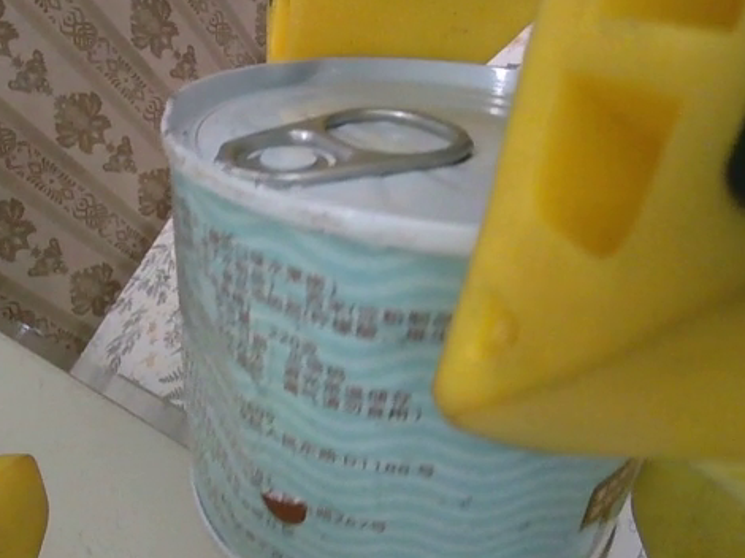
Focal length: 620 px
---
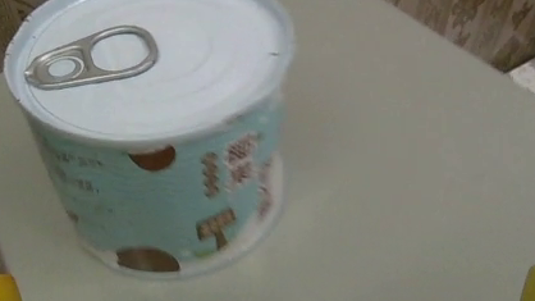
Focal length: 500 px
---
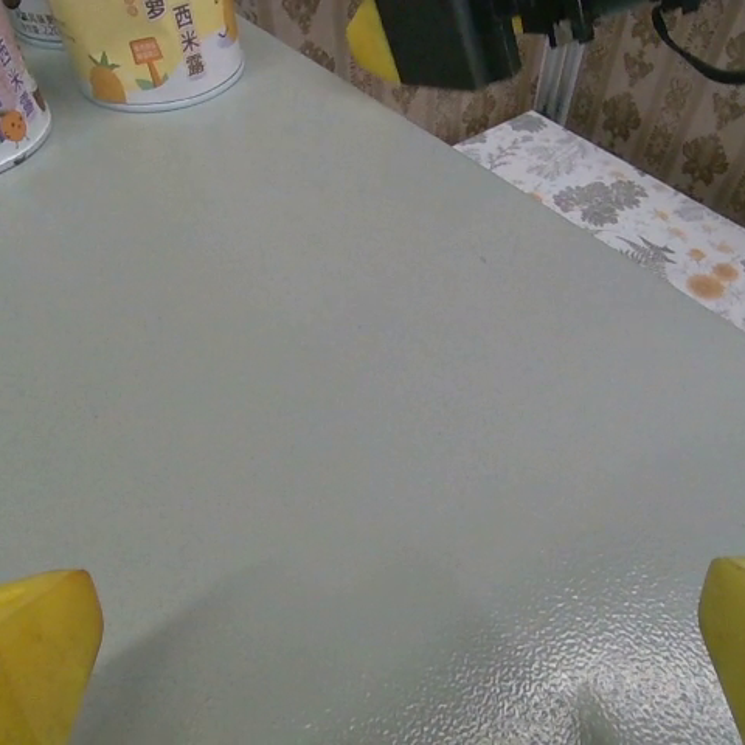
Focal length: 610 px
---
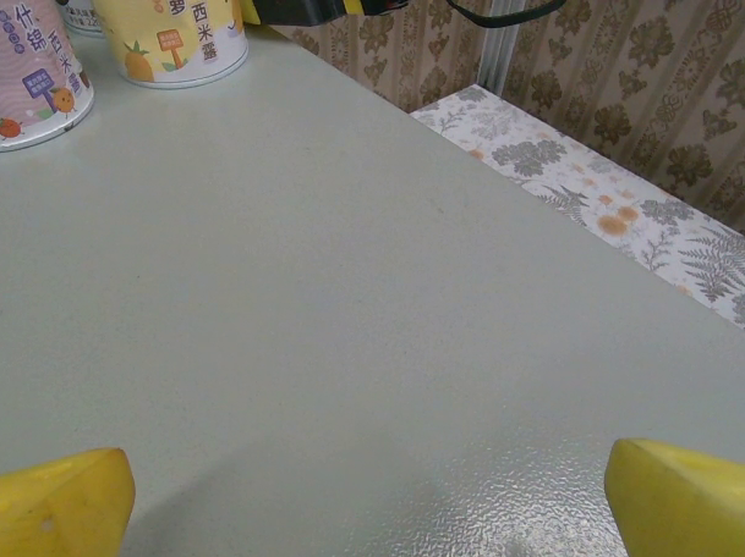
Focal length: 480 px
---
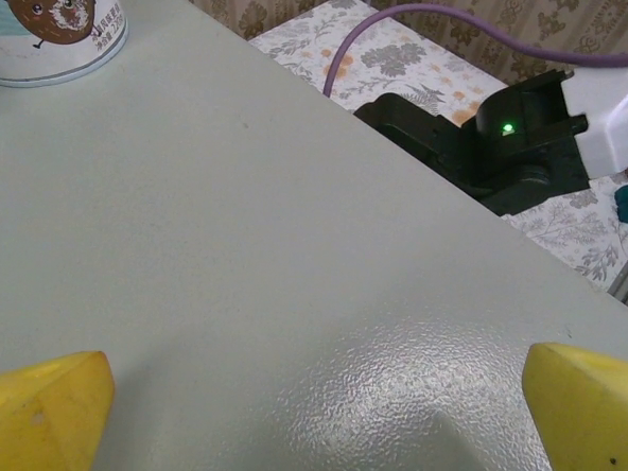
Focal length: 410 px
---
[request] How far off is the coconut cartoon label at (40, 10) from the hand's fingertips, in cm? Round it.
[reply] roughly 17cm
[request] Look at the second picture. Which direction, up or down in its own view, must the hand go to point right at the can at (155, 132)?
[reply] Shift up.
